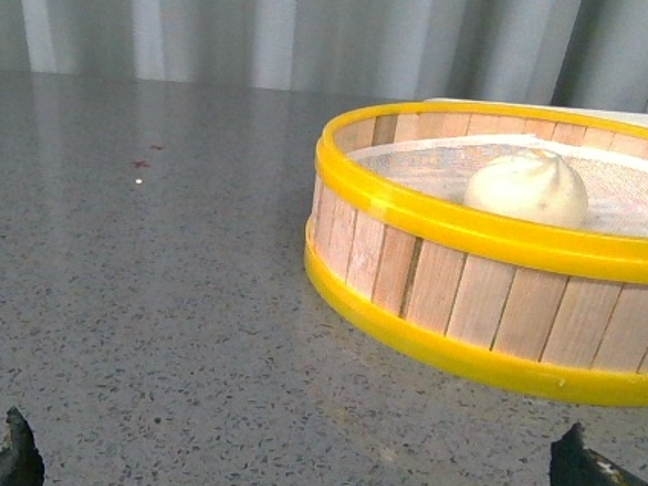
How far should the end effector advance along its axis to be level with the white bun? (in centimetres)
20.2 cm
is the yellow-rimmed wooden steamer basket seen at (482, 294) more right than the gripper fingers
yes
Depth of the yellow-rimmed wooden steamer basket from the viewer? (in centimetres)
22.7 cm
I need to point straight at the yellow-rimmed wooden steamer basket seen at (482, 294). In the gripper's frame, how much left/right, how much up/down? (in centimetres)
8.3 cm right, 3.2 cm down
